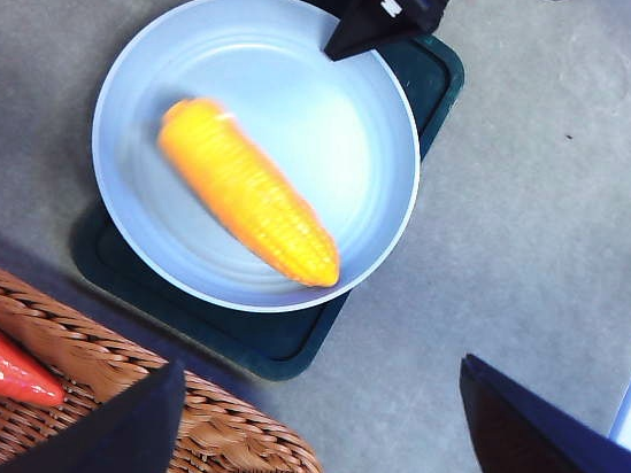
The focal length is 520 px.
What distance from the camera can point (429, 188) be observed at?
377 millimetres

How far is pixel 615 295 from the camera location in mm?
395

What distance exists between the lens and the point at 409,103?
0.380 metres

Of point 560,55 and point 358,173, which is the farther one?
point 560,55

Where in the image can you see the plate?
[351, 108]

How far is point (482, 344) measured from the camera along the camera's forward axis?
14.44 inches

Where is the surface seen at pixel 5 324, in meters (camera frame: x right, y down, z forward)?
(-0.162, 0.046, 0.276)

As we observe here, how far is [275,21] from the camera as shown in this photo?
35.3 centimetres

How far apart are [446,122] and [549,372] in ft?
0.648

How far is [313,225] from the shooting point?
0.320 metres

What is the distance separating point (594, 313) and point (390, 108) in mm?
218

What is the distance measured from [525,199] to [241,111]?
0.714 ft

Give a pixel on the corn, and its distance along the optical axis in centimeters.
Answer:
(249,204), 31.1 centimeters

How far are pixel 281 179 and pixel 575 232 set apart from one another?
232 mm

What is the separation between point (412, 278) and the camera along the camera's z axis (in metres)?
0.364

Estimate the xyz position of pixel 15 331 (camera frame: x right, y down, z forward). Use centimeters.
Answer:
(-15.8, 5.0, 27.8)

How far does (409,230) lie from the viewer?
36.9cm

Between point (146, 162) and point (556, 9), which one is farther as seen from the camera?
point (556, 9)

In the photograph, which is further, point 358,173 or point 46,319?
point 358,173
